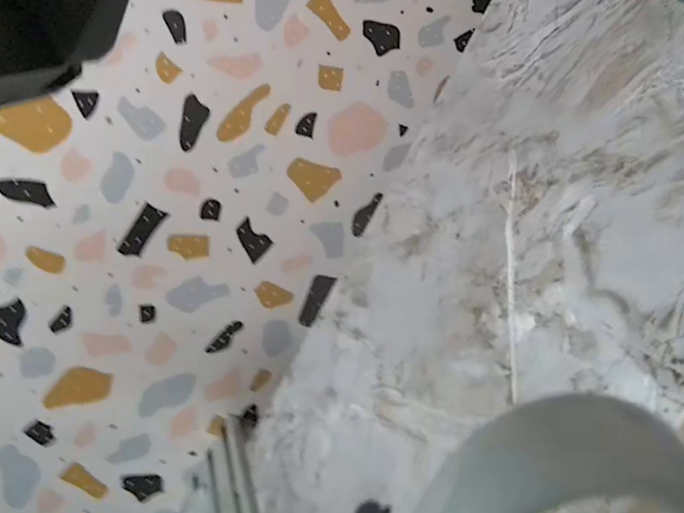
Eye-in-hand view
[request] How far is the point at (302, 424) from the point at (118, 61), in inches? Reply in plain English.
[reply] The distance separating the point at (302, 424) and the point at (118, 61) is roughly 13.5 inches.
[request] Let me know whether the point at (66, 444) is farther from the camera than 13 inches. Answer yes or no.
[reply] Yes
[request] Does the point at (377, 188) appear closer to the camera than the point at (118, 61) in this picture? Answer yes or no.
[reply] No
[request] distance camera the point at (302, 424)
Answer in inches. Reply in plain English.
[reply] From where the picture was taken, the point at (302, 424) is about 25.3 inches away.
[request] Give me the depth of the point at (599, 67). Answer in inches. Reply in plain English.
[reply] The estimated depth of the point at (599, 67) from the camera is 17.9 inches.
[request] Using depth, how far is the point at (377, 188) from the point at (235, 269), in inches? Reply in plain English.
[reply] The actual distance between the point at (377, 188) and the point at (235, 269) is close to 6.4 inches.
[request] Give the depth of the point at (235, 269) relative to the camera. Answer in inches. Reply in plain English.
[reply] From the viewpoint of this photo, the point at (235, 269) is 28.8 inches away.
